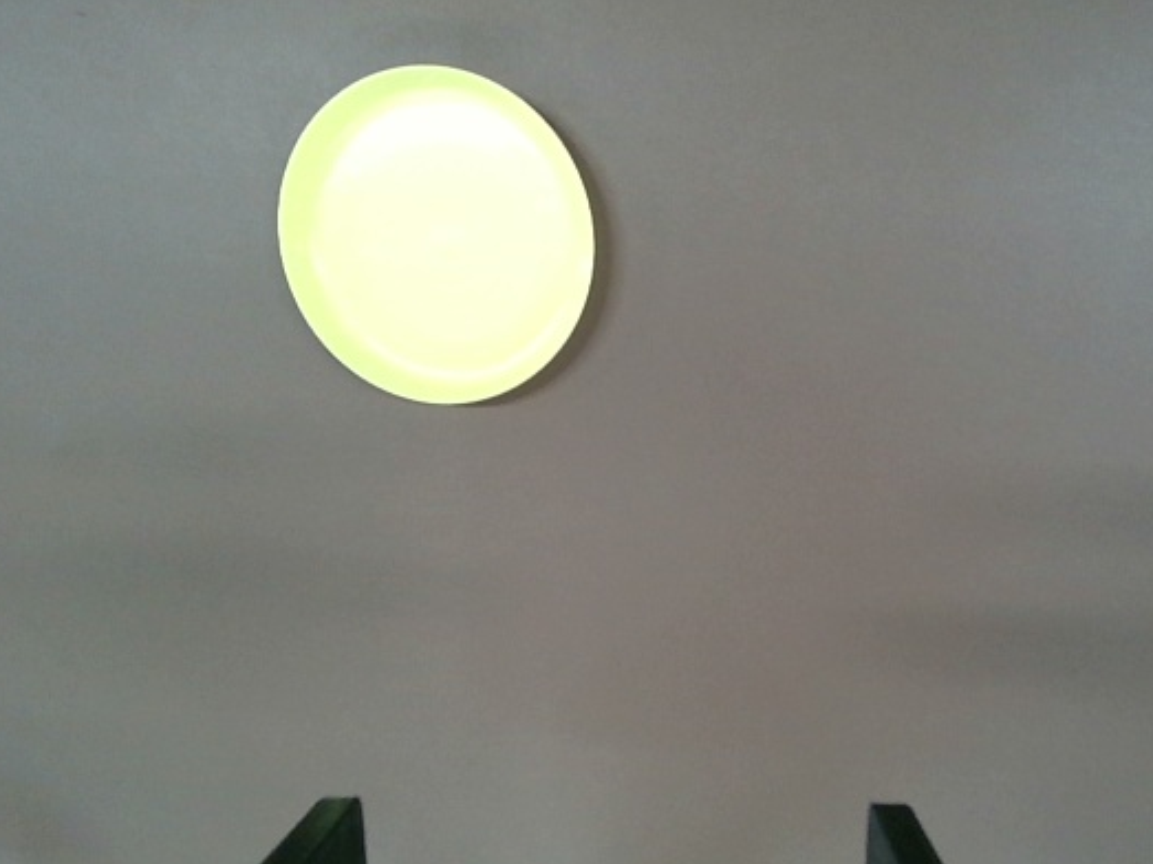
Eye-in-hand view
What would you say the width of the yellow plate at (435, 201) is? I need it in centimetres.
Just about 18.3 cm.

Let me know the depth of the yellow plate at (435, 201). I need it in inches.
Roughly 19.4 in.

